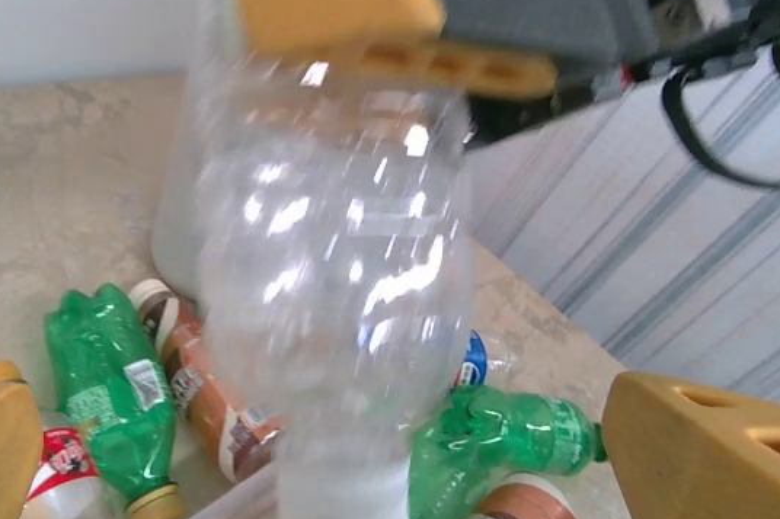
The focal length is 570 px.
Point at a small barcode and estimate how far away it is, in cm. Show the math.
Position in the image: (140, 372)
Opposite edges: (137, 363), (155, 404)
Span in the image = √((155 - 137)² + (404 - 363)²) = 45 px
Actual span ≈ 2.9 cm
Distance from the camera = focal length · actual span / span in the image = 570 · 2.9 / 45 = 36.7 cm
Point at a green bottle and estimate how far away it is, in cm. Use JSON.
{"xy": [111, 388], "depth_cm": 35.8}
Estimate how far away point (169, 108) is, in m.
0.692
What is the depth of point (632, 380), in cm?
8.5
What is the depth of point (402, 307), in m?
0.120
